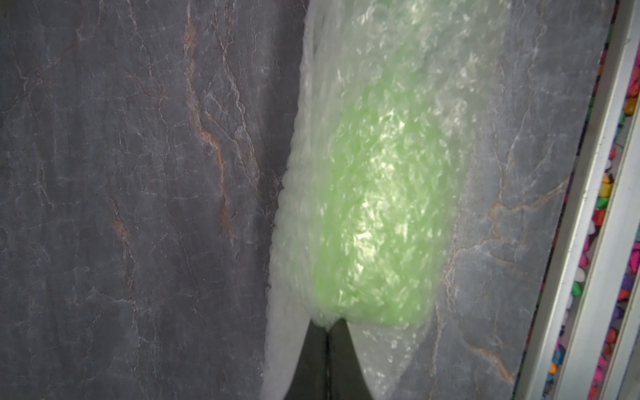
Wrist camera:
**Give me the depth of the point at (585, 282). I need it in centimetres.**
16.3

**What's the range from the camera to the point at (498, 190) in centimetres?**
16.0

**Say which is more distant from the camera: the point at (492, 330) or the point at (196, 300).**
point at (196, 300)

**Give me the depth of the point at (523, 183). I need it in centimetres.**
15.8

